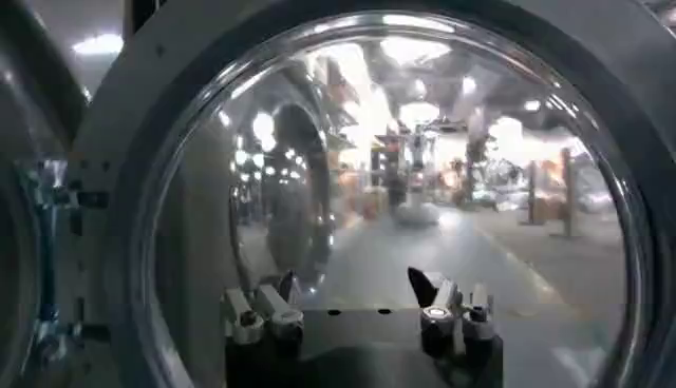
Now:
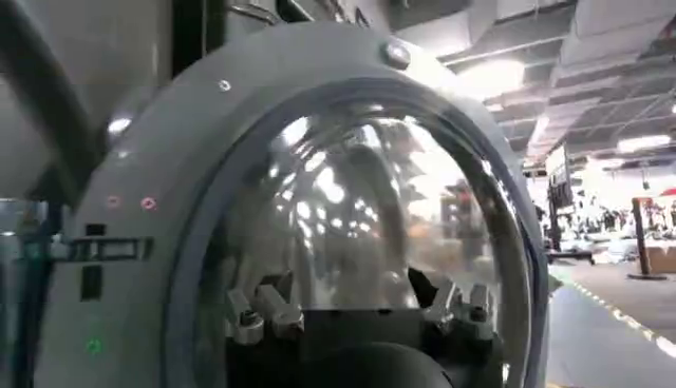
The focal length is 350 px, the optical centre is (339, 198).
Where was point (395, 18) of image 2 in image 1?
out of view
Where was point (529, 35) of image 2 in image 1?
out of view
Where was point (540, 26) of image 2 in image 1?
out of view
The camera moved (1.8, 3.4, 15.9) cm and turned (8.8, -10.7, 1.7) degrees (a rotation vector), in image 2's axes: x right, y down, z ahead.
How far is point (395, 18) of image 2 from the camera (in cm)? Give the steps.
In image 1: out of view, so can't triangulate
Depth by eye: about 522.1 cm
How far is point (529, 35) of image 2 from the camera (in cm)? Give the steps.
In image 1: out of view, so can't triangulate
Depth by eye: about 583.7 cm
